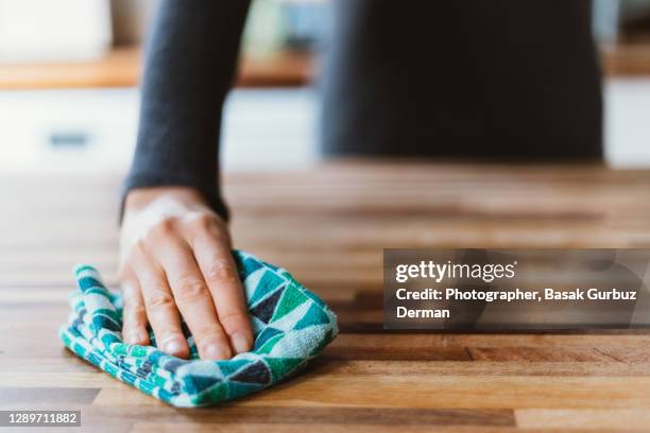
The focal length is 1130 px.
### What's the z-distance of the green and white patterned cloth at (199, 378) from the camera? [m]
Around 0.932 m.

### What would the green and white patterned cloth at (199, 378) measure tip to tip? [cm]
About 24.0 cm.

